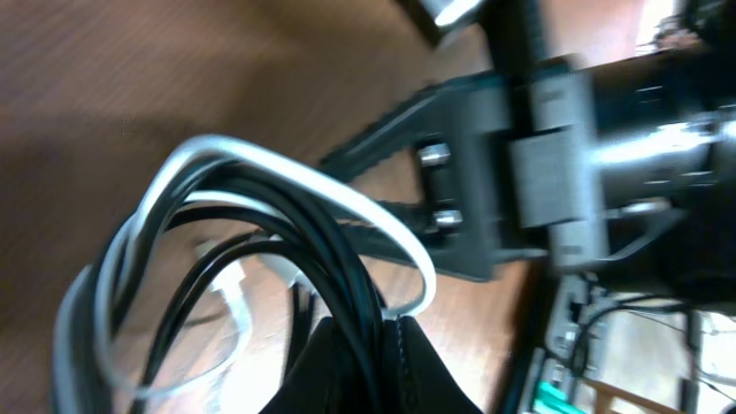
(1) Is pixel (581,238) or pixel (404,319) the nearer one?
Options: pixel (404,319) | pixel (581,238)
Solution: pixel (404,319)
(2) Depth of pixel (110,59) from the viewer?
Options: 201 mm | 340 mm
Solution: 201 mm
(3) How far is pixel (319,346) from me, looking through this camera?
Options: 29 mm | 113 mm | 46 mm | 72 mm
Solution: 72 mm
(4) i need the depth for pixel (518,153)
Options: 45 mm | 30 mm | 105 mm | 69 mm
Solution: 105 mm
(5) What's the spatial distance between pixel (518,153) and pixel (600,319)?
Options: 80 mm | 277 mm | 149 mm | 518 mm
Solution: 277 mm
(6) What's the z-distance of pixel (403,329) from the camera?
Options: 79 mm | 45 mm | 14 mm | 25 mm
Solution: 79 mm
